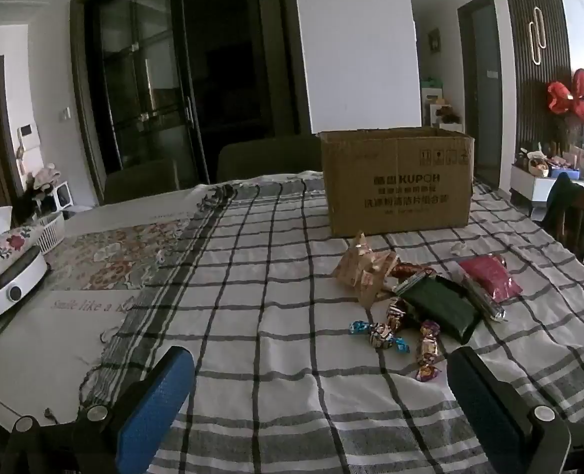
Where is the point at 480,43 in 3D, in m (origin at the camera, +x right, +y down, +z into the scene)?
(1.919, -2.141, 2.345)

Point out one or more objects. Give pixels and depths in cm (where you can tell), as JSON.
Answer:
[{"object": "tan crinkly bag", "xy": [364, 272], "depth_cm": 31.7}, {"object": "pink-red packet", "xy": [489, 277], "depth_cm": 29.2}, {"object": "tissue box", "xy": [5, 254]}, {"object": "checked cloth", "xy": [299, 422], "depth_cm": 20.0}, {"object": "dark green packet", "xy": [442, 309], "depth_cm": 26.2}, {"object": "open cardboard box", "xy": [397, 185], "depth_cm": 42.5}]

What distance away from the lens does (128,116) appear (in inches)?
68.63

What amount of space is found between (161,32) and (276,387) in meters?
2.06

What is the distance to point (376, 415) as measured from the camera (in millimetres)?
196

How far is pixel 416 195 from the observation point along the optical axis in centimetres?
43.0

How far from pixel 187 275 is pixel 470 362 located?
16.42 inches

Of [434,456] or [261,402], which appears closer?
[434,456]

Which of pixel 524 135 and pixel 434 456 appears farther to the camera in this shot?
pixel 524 135

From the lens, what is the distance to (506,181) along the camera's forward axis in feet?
7.51

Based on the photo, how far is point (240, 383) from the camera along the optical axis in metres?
0.25

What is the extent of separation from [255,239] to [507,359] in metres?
0.41

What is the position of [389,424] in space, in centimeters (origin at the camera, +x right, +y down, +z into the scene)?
(6.9, 13.7, 18.7)

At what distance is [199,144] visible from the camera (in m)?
1.78

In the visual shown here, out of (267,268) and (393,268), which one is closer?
(393,268)

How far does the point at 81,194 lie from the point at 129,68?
0.96 meters

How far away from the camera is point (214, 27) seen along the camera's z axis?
149.7 centimetres

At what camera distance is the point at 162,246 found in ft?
1.85
